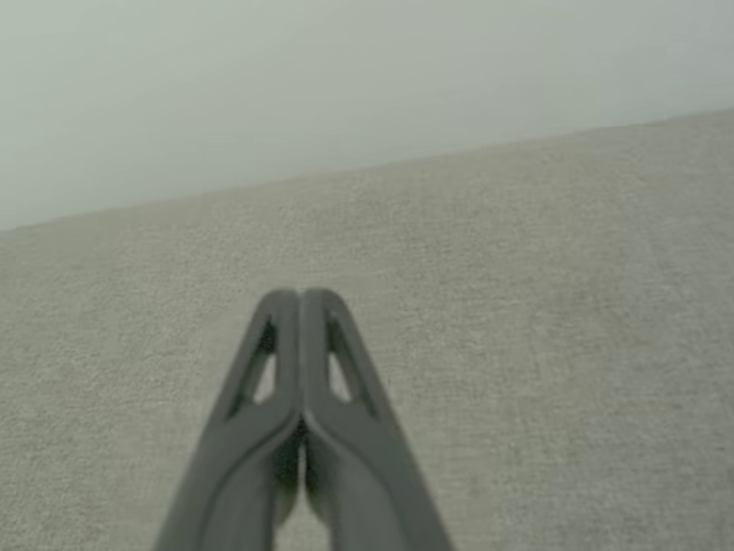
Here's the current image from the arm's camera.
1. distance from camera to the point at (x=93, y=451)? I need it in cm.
approx. 30.1 centimeters
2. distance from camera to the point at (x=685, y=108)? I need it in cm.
approx. 66.0 centimeters
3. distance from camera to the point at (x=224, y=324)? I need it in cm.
approx. 35.8 centimeters
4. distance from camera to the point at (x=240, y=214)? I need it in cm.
approx. 47.1 centimeters
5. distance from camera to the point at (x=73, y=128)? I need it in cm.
approx. 70.1 centimeters
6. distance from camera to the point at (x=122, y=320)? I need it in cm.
approx. 37.9 centimeters
